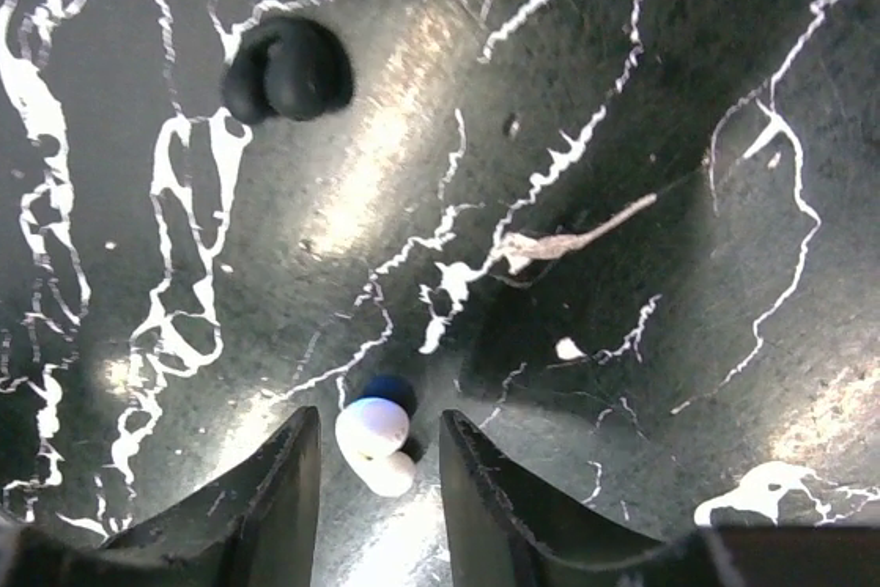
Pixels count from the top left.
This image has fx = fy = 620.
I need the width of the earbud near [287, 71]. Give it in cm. Around 2.5 cm, I'd say.
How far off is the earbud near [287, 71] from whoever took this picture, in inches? It's roughly 5.0 in from the lens.
